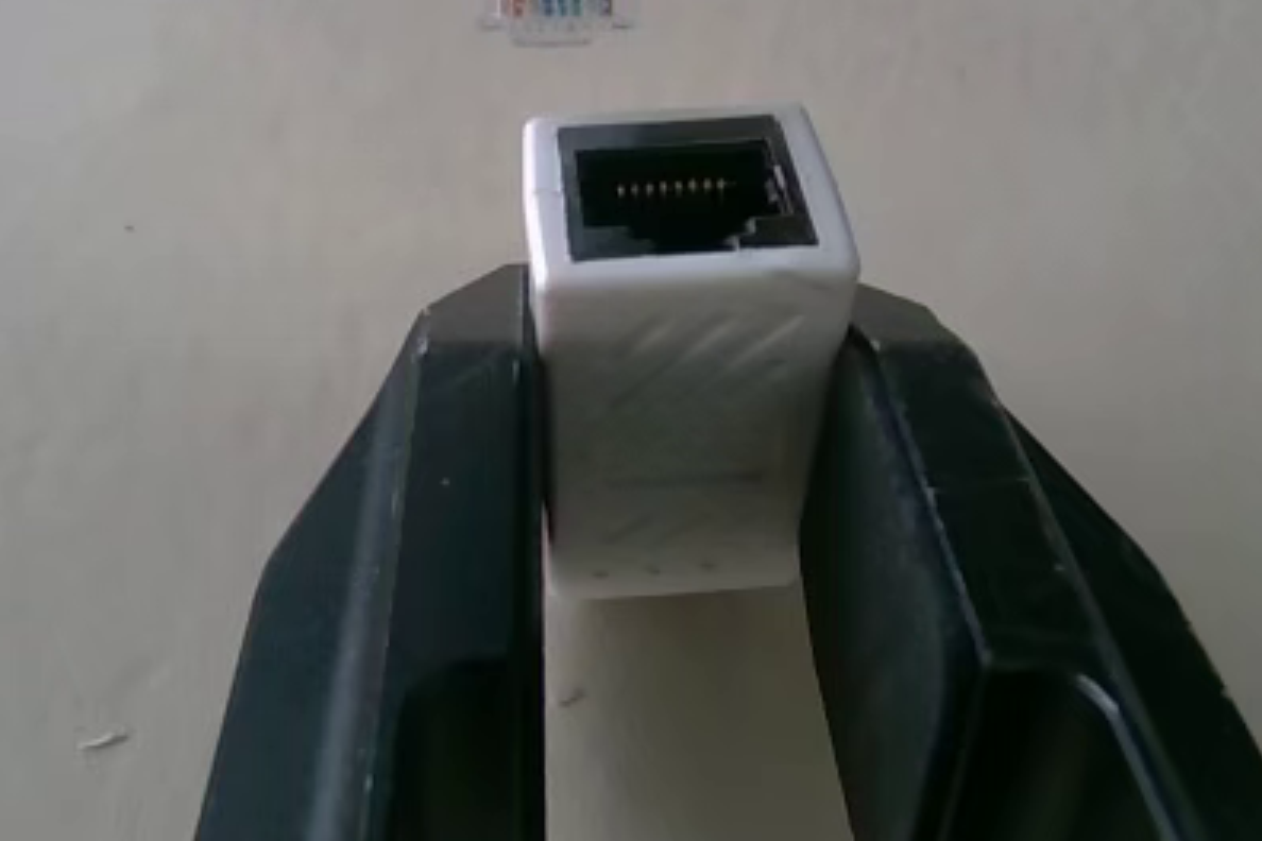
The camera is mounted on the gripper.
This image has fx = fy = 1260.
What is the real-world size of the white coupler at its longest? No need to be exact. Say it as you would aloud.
four centimetres

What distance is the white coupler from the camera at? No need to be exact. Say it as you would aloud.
eight centimetres

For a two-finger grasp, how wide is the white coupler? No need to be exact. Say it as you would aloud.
two centimetres

